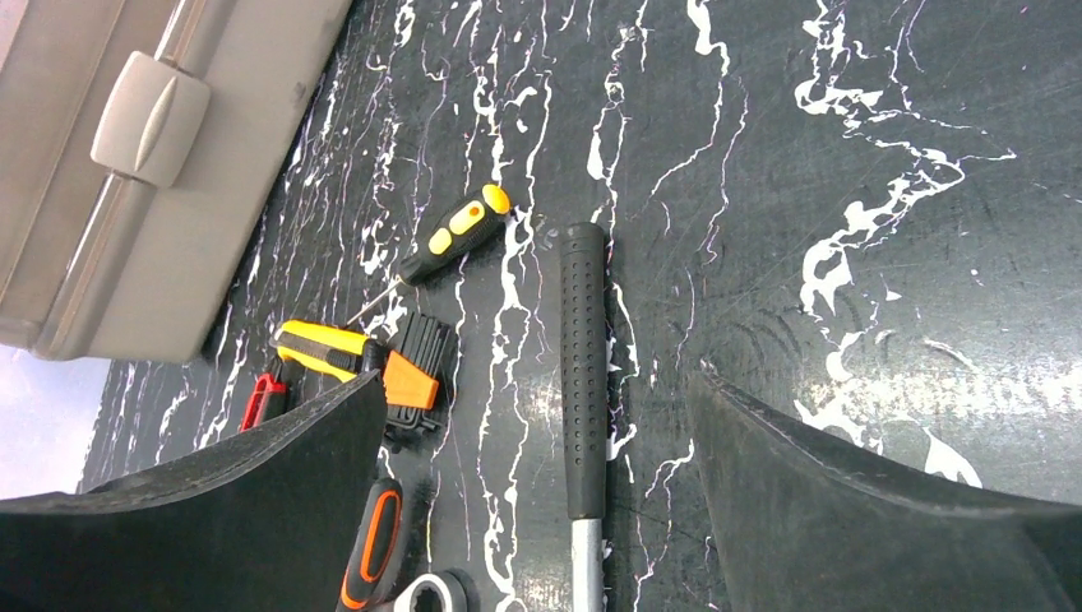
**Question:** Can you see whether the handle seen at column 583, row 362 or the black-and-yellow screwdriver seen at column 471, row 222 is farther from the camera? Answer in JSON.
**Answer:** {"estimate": "black-and-yellow screwdriver"}

